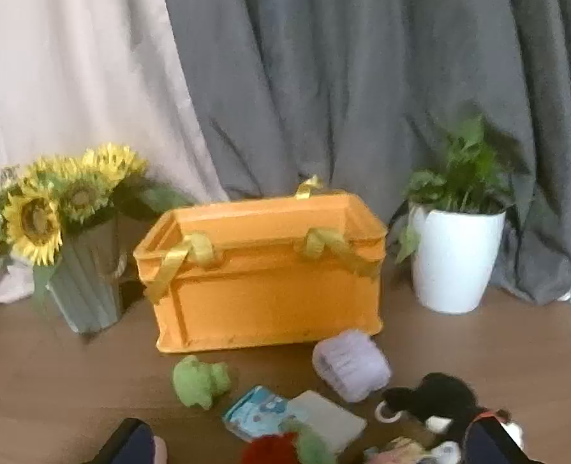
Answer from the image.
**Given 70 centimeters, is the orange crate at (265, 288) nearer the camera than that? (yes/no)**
yes

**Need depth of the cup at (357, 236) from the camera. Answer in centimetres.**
I can't see the cup here.

